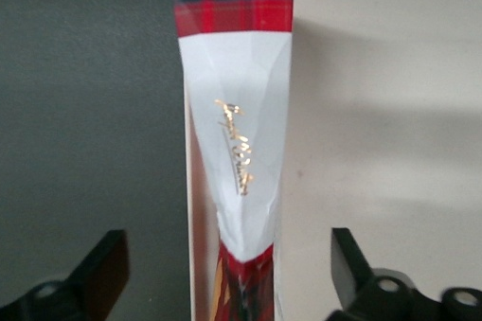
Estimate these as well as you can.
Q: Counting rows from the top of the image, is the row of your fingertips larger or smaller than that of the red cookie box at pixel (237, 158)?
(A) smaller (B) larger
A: B
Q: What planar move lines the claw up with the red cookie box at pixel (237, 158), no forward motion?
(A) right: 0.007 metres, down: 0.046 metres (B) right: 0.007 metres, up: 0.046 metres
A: B
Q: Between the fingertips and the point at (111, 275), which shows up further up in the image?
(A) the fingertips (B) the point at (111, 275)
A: A
